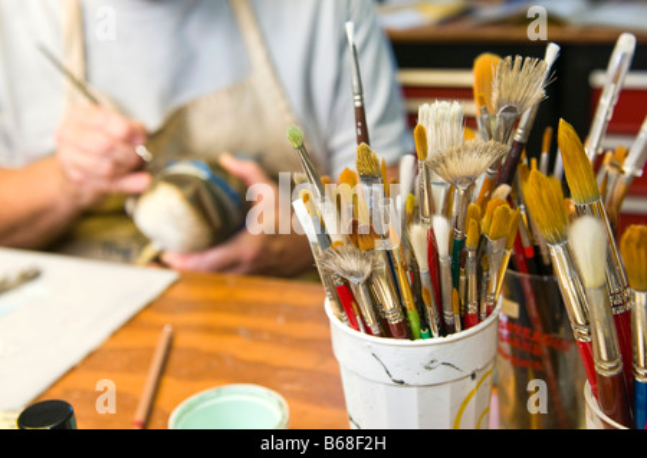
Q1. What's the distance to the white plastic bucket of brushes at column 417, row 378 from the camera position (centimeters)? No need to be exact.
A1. 65 cm

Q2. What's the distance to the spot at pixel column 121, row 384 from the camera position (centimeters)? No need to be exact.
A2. 85 cm

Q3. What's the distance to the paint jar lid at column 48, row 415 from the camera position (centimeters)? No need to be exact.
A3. 68 cm

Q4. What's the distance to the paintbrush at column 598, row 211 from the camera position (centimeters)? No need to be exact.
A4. 61 cm

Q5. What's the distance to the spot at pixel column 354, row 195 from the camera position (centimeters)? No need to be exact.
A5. 65 cm

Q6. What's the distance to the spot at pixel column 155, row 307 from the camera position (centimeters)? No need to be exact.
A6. 97 cm

